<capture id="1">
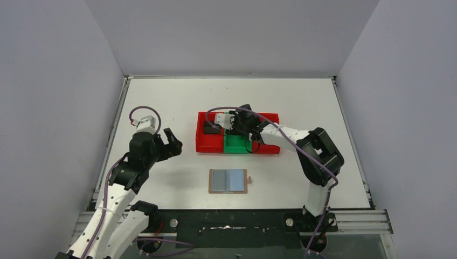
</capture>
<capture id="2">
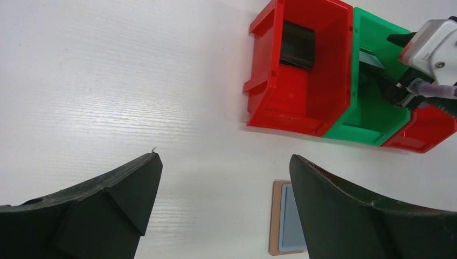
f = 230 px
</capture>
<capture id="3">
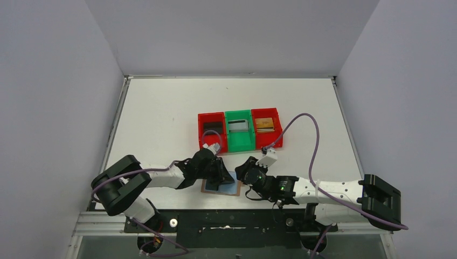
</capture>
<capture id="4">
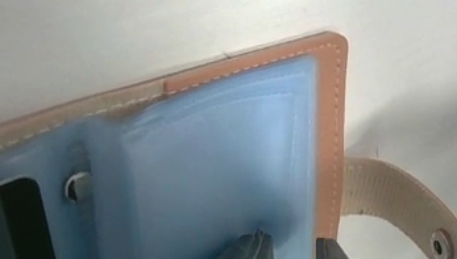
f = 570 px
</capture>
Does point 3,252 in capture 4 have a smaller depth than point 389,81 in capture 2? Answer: yes
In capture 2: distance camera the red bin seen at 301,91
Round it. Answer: ~0.37 m
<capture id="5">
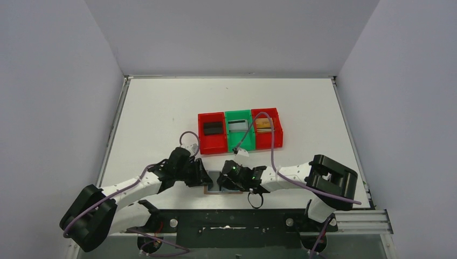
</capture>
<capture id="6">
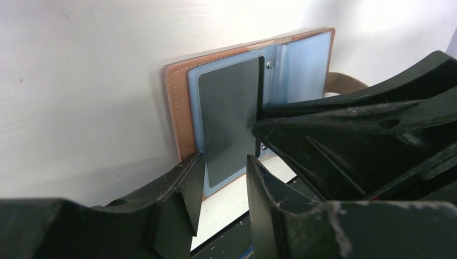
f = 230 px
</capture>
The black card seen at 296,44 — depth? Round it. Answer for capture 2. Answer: ~0.35 m
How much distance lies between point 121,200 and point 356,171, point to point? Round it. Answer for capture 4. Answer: ~0.08 m
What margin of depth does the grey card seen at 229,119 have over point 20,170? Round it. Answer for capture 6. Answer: ~0.06 m
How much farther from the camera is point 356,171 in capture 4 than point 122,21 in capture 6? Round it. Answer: 0.07 m
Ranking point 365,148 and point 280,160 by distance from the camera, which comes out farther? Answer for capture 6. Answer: point 280,160
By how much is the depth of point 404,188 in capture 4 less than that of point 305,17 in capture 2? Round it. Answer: 0.17 m
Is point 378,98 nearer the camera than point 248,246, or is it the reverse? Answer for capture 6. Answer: point 378,98
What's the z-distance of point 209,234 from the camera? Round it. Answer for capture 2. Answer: ~0.30 m
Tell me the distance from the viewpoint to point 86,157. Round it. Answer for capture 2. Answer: ~0.26 m
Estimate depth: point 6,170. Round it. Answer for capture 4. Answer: ~0.10 m
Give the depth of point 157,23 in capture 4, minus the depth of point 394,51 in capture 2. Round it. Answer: -0.25 m
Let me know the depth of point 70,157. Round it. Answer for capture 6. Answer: ~0.11 m
